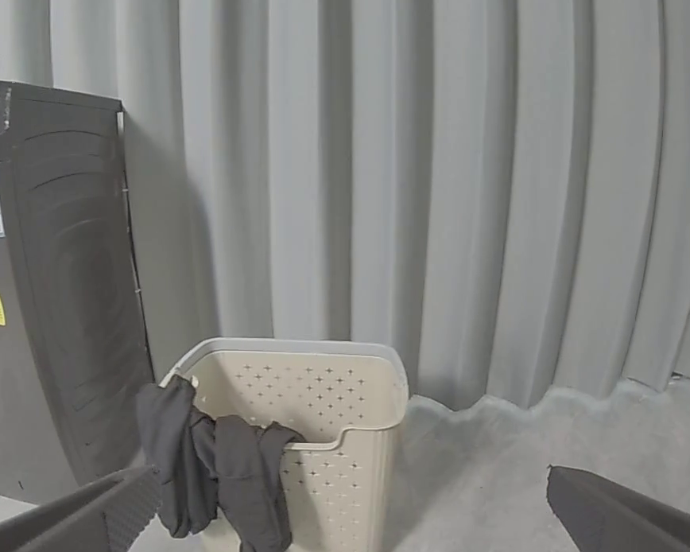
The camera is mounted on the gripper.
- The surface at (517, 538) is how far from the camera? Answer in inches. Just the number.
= 27.4
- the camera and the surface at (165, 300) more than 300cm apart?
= No
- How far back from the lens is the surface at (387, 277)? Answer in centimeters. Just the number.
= 97.5
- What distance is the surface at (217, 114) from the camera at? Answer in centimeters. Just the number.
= 86.3
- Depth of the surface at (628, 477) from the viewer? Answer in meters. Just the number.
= 0.806
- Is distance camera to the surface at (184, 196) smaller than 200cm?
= Yes
